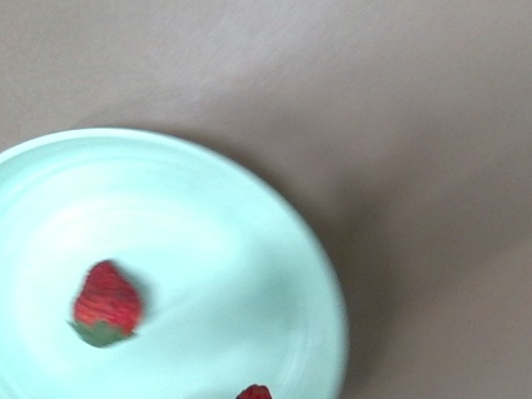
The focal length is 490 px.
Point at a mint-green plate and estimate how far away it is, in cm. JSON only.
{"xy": [234, 277], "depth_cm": 23.2}
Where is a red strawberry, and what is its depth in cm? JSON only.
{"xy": [109, 308], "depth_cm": 21.3}
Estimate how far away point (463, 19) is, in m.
0.200
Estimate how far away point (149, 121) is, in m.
0.216
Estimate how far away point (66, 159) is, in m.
0.207
